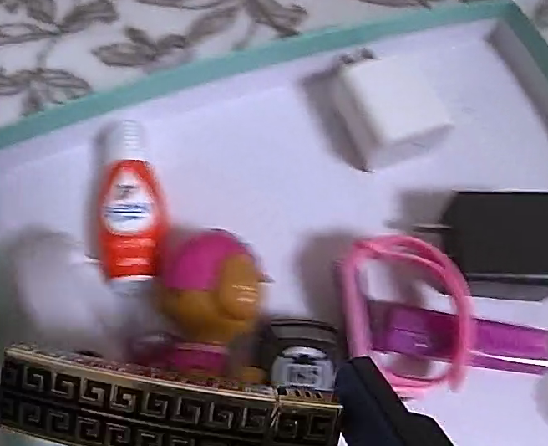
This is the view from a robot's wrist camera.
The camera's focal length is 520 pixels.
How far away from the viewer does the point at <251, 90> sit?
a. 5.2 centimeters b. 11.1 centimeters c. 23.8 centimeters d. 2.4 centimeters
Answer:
c
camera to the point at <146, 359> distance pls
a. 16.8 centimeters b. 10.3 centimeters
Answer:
a
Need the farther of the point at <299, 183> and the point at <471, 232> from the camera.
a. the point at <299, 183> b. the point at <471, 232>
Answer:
a
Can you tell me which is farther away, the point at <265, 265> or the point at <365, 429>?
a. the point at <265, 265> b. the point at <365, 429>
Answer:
a
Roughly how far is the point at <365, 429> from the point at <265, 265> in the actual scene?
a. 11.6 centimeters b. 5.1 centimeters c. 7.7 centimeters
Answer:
a
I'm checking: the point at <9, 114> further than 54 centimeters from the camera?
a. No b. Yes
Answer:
a
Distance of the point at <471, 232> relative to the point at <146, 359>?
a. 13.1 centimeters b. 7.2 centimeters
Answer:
a
